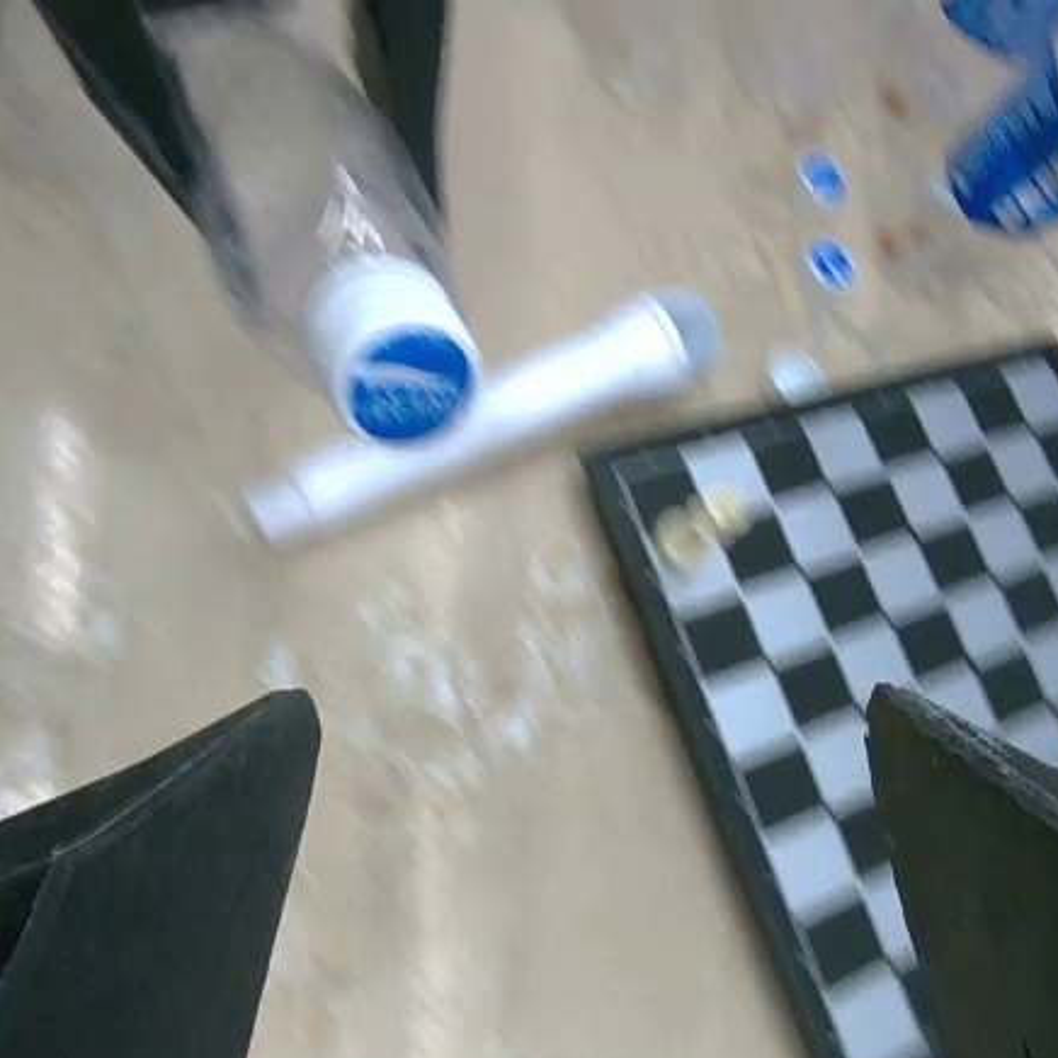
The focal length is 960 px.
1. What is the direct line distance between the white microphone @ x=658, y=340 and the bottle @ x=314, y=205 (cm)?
The distance is about 26 cm.
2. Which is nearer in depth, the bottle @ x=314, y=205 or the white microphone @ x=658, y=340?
The bottle sits closer.
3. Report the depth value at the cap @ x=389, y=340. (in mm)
170 mm, roughly.
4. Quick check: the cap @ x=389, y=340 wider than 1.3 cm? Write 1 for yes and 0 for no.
1
